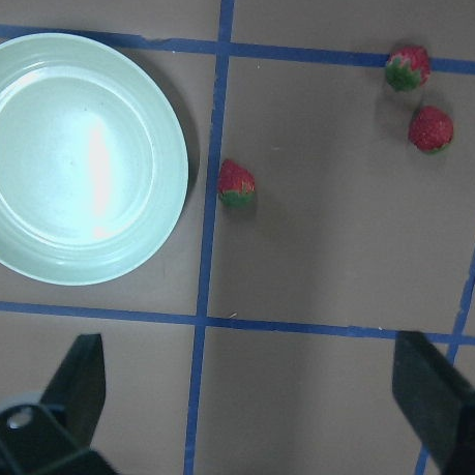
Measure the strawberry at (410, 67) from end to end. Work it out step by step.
Physical size: about 3.0 cm
Edges: (385, 72), (428, 65)
Size in the image = sqrt((428 - 385)^2 + (72 - 65)^2) = 44 px
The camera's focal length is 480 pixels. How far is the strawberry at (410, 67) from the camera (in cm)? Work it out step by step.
Depth = focal length * physical size / size in the image = 480 * 3.0 / 44 = 32.7 cm
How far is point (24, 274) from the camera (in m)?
0.44
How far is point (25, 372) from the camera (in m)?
0.47
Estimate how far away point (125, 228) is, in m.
0.41
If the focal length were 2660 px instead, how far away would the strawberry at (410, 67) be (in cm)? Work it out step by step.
Depth = focal length * physical size / size in the image = 2660 * 3.0 / 44 = 181.4 cm
